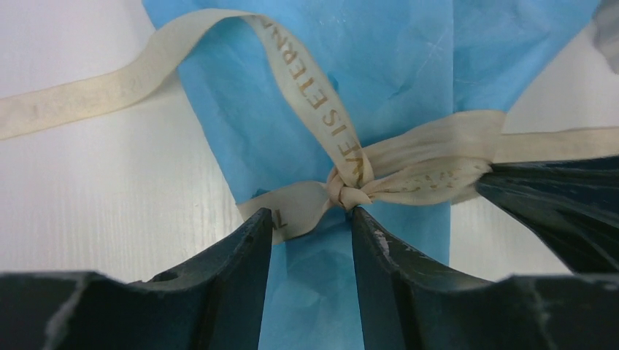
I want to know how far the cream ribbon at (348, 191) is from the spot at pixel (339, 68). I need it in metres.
Roughly 0.063 m.

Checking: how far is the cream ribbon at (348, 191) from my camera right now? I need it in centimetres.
The depth is 14.4 cm.

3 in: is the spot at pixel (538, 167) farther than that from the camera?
yes

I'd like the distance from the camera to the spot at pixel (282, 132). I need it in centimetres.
It's roughly 16.2 cm from the lens.

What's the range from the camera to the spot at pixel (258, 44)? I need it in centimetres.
I'd estimate 16.4 cm.

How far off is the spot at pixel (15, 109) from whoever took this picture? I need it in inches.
It's 7.8 in away.

